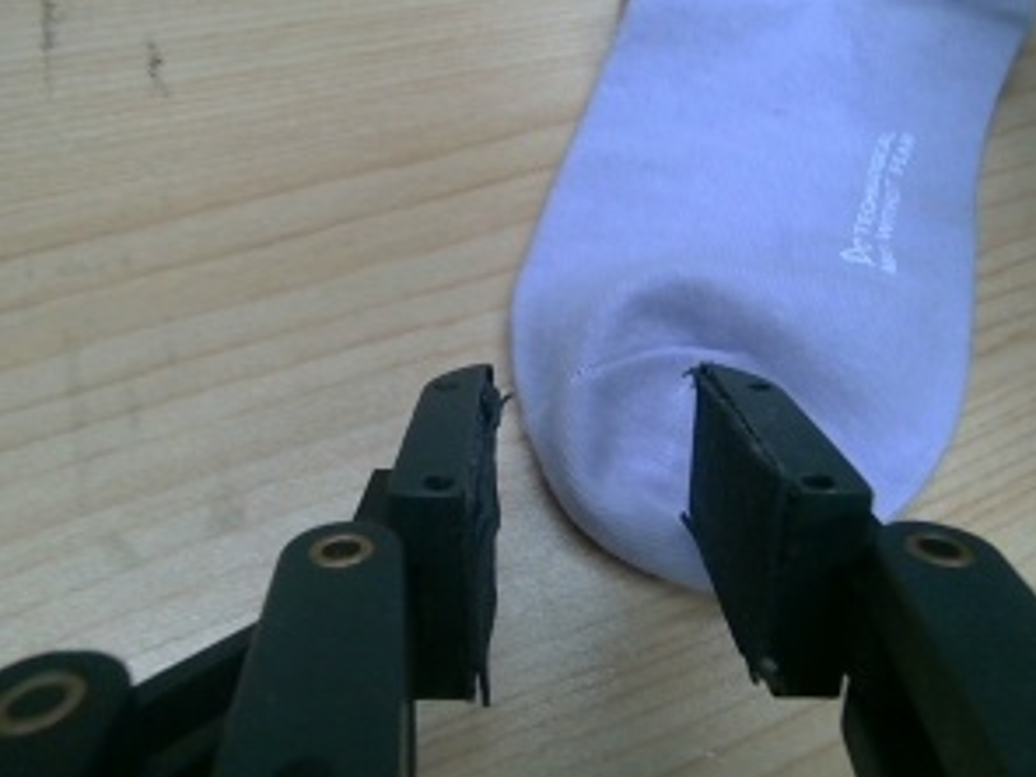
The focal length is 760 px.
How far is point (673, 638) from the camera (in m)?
0.12
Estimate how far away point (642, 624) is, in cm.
11.7
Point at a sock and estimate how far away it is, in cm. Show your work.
Position in the image: (757, 236)
Edges: (543, 217), (970, 296)
Size in pixels = √((970 - 543)² + (296 - 217)²) = 434 px
Physical size ≈ 8.2 cm
Depth = focal length × physical size / size in pixels = 760 × 8.2 / 434 = 14.4 cm
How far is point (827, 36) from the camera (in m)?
0.16
